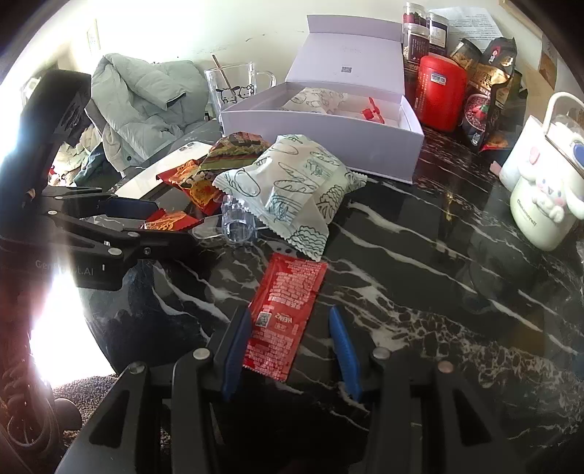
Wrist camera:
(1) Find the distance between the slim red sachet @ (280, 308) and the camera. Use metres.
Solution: about 0.132 metres
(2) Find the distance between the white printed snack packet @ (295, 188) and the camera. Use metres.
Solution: about 0.136 metres
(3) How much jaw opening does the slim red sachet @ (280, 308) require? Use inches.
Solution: about 1.4 inches
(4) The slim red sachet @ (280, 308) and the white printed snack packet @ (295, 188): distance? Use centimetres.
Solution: about 7.4 centimetres
